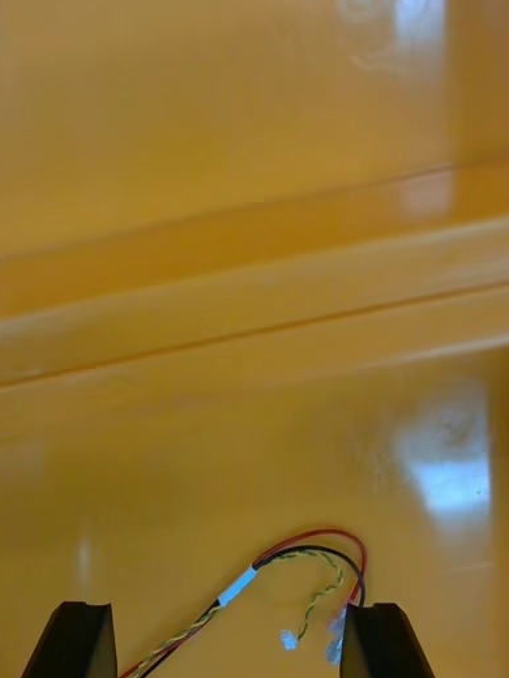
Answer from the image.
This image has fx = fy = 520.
Prompt: Is the camera closer to the surface at (72, 400) than to the surface at (501, 151)?
[1] No
[2] Yes
Response: 2

Prompt: Which sits further from the lens, the surface at (289, 608) or the surface at (231, 198)?
[1] the surface at (231, 198)
[2] the surface at (289, 608)
Response: 2

Prompt: How far does the surface at (289, 608) sit from the surface at (72, 400)?
[1] 8.0 cm
[2] 17.1 cm
Response: 2

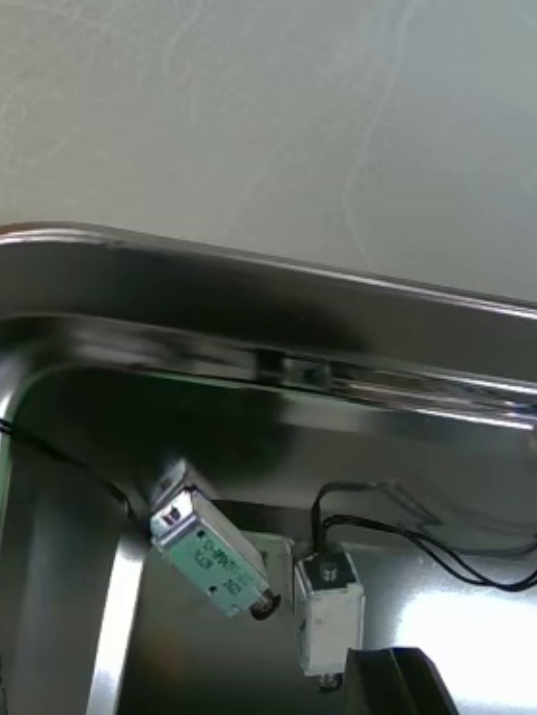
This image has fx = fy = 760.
Prompt: Is the camera closer to the surface at (314, 542) than to the surface at (245, 172)?
[1] Yes
[2] No
Response: 2

Prompt: Which sits further from the lens, the surface at (505, 346) or the surface at (530, 106)?
[1] the surface at (530, 106)
[2] the surface at (505, 346)
Response: 1

Prompt: How far does the surface at (314, 542) sit from the surface at (505, 346)?
[1] 14.6 cm
[2] 9.5 cm
[3] 6.2 cm
Response: 3

